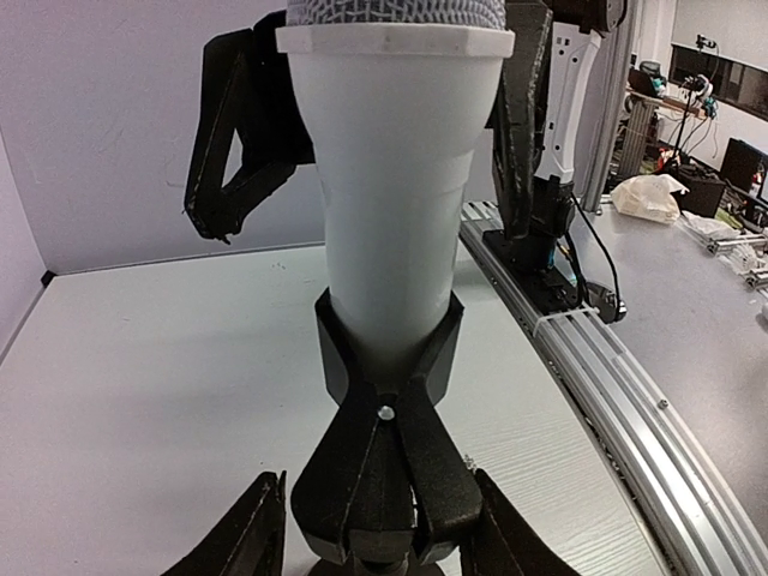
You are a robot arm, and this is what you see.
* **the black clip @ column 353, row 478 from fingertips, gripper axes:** Left by 0.4 centimetres / up by 1.3 centimetres / back by 0.5 centimetres.
